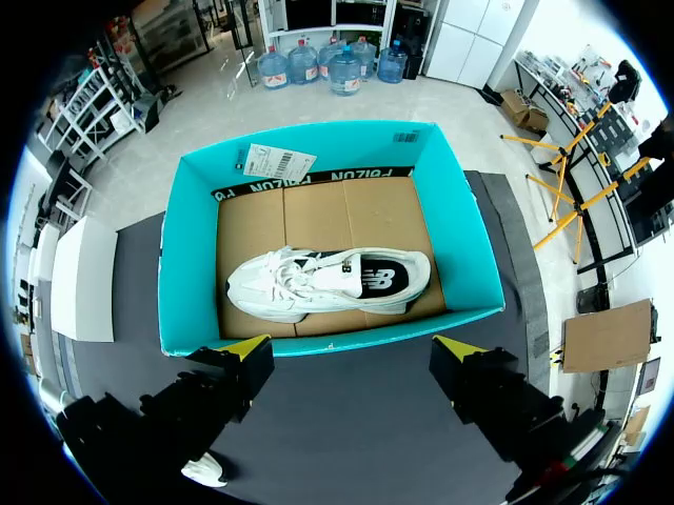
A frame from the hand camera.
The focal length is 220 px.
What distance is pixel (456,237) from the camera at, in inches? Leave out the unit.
11.6
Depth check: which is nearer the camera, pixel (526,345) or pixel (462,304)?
pixel (462,304)
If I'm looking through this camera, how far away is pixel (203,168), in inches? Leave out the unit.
11.0
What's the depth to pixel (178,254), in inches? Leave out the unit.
9.2
